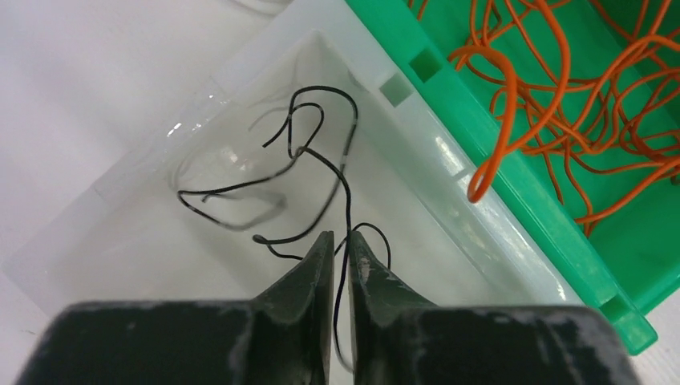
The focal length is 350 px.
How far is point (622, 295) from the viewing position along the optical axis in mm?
97

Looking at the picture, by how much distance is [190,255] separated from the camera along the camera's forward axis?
6.84 inches

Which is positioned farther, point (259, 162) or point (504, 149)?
point (259, 162)

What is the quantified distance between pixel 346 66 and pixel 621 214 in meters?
0.161

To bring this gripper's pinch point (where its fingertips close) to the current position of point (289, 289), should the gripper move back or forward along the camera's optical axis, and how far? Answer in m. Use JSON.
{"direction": "back", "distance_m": 0.063}

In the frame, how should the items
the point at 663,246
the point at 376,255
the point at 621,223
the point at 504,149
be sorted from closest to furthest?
the point at 504,149 < the point at 376,255 < the point at 663,246 < the point at 621,223

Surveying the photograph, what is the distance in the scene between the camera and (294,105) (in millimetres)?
165

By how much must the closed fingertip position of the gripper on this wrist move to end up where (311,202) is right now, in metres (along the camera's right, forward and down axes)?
(-0.015, 0.023, -0.014)

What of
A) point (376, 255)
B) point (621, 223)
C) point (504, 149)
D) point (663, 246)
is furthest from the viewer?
point (621, 223)

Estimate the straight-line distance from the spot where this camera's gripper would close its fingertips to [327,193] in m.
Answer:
0.030

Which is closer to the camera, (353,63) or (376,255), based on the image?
(353,63)

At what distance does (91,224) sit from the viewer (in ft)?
0.319

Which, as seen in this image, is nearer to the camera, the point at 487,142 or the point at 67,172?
the point at 487,142

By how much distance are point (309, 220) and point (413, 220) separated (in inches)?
2.03

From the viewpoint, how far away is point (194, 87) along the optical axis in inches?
6.47

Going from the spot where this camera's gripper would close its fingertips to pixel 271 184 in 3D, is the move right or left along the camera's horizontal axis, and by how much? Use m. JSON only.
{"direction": "left", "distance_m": 0.034}

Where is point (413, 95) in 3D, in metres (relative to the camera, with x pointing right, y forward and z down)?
(0.018, 0.090, -0.025)

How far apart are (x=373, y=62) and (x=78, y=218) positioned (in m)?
0.092

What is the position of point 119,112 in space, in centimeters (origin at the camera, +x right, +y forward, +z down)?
(-10.9, 16.6, -3.9)

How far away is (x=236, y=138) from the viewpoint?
0.533 feet

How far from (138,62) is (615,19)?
0.216 m

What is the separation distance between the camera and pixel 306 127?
0.167 m

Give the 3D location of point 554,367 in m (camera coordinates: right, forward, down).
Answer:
(0.018, 0.030, 0.015)

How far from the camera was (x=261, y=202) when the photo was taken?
17.1 cm

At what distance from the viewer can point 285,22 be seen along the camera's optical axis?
0.294 ft

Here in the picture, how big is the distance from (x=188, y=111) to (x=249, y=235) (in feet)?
0.299

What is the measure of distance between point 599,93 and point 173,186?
0.672 feet
